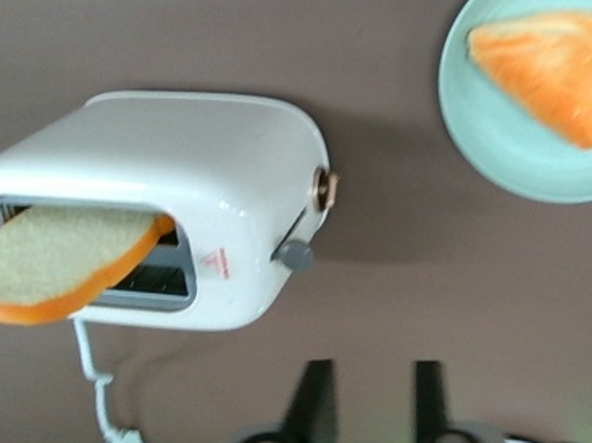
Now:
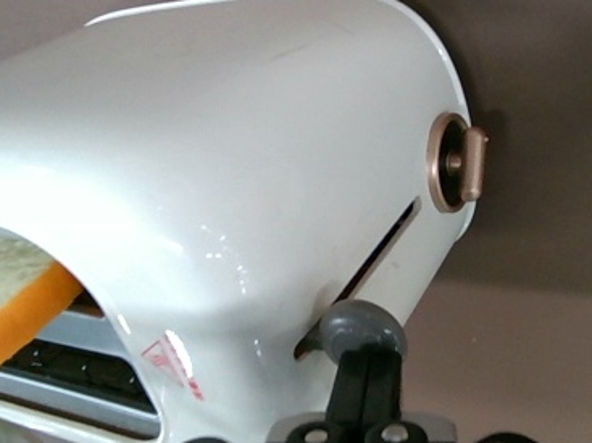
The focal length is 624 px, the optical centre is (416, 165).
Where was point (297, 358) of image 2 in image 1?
[270, 262]
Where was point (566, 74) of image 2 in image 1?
[375, 151]
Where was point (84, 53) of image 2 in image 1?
[144, 126]
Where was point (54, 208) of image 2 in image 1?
[179, 197]
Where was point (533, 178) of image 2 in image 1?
[357, 200]
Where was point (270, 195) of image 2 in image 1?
[262, 196]
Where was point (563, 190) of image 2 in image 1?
[371, 207]
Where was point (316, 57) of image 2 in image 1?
[269, 139]
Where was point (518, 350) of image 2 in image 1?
[343, 298]
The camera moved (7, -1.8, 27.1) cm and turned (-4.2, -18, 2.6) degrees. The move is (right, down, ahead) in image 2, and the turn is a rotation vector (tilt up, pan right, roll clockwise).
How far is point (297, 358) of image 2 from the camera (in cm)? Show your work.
Same point in image 1: (270, 262)
Lens distortion: small
Without the rotation = (270, 262) rotated by (4.2, 18, -2.6) degrees = (473, 216)
Parallax in x = 473 - 297 = 176 px
Pixels from centre = 473 - 416 = 57 px
Depth = (focal length × move right - pixels from centre × move ahead) / parallax = (624 × 7 - 57 × 27.1) / 176 = (4368 - 1544.7) / 176 = 2823.3 / 176 = 16.0 cm
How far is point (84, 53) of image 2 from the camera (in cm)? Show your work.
Same point in image 1: (144, 126)
Lens distortion: small
Without the rotation = (144, 126) rotated by (4.2, 18, -2.6) degrees = (352, 92)
Parallax in x = 352 - 84 = 268 px
Pixels from centre = 352 - 416 = -64 px
Depth = (focal length × move right - pixels from centre × move ahead) / parallax = (624 × 7 - (-64) × 27.1) / 268 = (4368 - (-1734.4)) / 268 = 6102.4 / 268 = 22.8 cm
